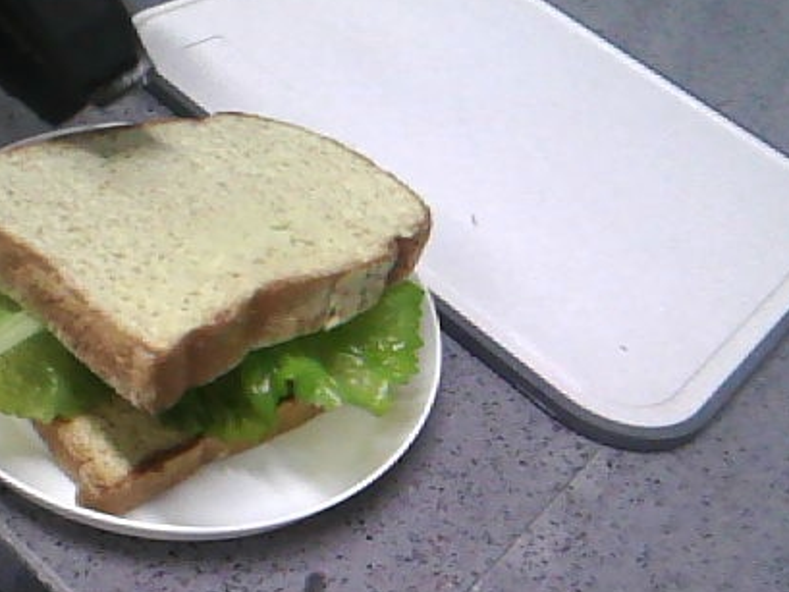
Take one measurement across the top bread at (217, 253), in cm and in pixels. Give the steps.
Actual size ~ 13.7 cm
Edge pixels: (6, 292), (429, 214)
Size in pixels = sqrt((429 - 6)**2 + (292 - 214)**2) = 430 px
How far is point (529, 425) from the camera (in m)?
0.350
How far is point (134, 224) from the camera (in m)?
0.274
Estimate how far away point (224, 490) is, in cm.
30.0
